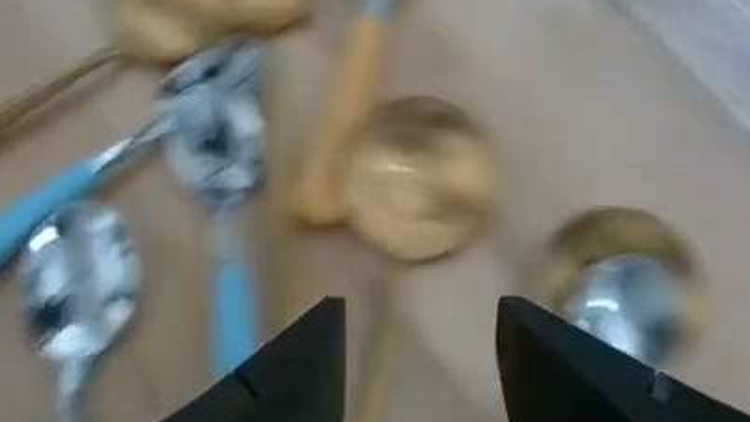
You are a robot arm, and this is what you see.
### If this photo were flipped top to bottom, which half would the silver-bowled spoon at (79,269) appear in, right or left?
left

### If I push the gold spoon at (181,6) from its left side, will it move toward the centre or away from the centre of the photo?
toward the centre

